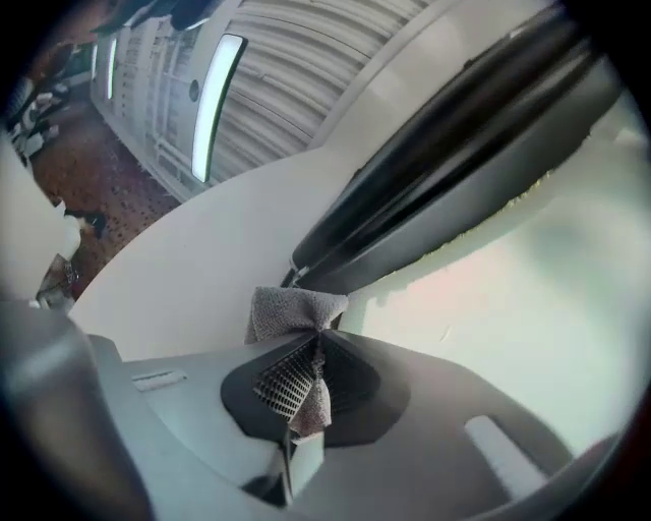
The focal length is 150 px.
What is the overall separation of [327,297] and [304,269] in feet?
0.412

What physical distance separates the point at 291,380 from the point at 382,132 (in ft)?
3.450

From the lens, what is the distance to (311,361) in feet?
0.316

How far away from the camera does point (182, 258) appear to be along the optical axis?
0.214 metres

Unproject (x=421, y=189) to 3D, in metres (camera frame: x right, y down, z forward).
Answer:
(0.087, -0.061, 0.118)

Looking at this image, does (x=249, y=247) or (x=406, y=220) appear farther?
(x=249, y=247)

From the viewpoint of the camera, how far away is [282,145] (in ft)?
3.769

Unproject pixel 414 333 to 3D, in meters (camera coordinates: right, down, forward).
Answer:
(0.081, 0.068, 0.118)

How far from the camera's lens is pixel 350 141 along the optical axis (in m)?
0.803

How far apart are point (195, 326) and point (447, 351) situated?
1.011 feet

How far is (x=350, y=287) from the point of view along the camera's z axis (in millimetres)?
234

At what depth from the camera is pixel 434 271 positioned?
139 millimetres

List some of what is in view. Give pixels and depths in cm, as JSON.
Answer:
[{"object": "cloth", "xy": [295, 310], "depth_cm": 10.6}]

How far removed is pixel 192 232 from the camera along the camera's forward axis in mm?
243

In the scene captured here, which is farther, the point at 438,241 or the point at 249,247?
the point at 249,247

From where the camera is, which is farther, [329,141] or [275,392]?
[329,141]

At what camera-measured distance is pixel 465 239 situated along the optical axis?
123mm

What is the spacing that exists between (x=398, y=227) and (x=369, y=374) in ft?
0.448
